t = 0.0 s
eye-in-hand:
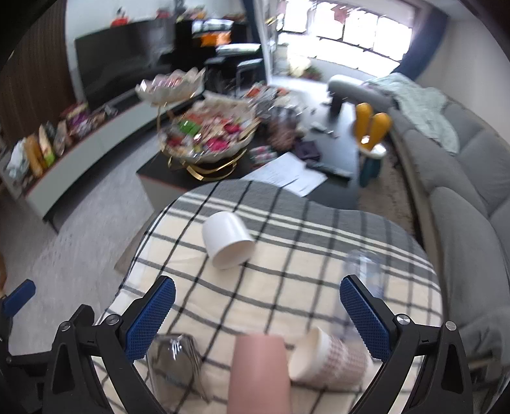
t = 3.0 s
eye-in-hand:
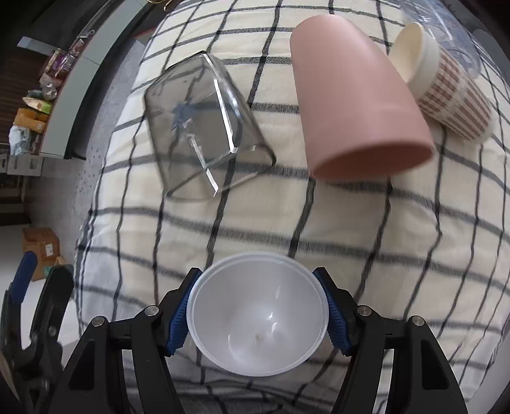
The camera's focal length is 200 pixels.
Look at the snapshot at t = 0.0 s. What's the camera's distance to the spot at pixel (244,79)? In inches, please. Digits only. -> 95.8
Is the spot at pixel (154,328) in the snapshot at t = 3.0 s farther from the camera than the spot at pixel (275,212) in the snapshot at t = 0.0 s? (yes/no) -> no
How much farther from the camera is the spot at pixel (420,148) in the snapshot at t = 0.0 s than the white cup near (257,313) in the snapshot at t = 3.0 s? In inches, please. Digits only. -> 32.8
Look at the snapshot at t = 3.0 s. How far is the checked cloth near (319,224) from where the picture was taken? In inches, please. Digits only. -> 5.2
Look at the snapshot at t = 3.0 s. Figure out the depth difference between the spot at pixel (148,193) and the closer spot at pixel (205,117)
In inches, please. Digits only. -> 2.8
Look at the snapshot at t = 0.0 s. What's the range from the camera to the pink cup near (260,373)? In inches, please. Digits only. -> 5.8
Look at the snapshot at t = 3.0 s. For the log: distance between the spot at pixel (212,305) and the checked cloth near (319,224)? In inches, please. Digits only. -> 3.4
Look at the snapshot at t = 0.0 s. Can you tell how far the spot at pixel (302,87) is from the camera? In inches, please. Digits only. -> 113.2
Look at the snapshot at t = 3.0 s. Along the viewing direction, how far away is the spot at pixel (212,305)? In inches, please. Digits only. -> 3.3
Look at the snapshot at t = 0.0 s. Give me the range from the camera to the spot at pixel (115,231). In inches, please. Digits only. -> 35.0
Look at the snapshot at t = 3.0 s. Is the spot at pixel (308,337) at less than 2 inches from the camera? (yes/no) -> no
